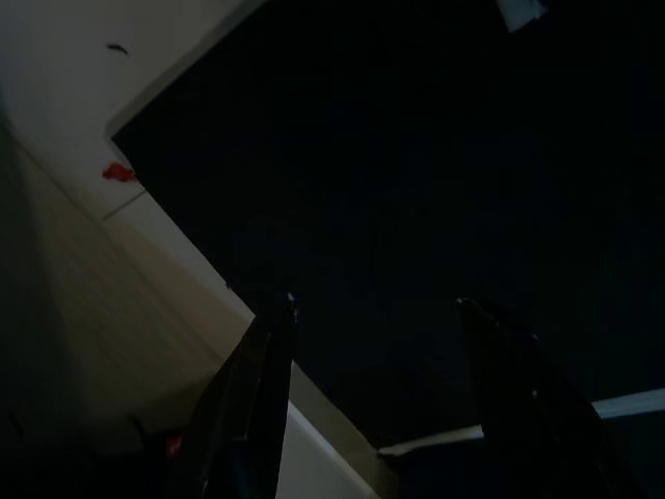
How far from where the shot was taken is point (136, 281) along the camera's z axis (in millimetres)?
883

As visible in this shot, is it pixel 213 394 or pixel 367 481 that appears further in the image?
pixel 367 481

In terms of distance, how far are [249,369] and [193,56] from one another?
62.3 cm

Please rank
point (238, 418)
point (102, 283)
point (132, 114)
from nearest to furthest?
1. point (238, 418)
2. point (132, 114)
3. point (102, 283)

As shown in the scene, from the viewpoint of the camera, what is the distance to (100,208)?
815 millimetres

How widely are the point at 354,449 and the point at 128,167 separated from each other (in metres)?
0.830

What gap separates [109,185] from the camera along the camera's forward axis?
77.7cm

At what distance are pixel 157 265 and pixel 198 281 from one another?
0.297ft

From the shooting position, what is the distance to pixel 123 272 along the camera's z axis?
34.61 inches

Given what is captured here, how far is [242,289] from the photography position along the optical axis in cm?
84.2

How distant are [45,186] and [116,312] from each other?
294 mm

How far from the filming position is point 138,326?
36.52 inches

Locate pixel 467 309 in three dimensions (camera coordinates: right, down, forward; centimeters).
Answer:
(3.3, 1.6, 10.8)

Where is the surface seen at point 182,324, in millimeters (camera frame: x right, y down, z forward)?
(-330, 164, 906)

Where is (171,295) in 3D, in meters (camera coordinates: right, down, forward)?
(-0.344, 0.100, 0.885)

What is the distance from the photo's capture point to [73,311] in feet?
3.112

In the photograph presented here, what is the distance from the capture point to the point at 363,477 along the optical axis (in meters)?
1.073

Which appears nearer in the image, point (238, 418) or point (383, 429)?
point (238, 418)

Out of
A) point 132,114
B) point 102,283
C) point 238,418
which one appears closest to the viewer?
point 238,418

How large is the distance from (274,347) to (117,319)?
0.979 metres

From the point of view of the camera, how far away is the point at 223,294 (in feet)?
2.741

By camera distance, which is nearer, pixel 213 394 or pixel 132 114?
pixel 213 394

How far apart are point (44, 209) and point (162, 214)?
0.269 m
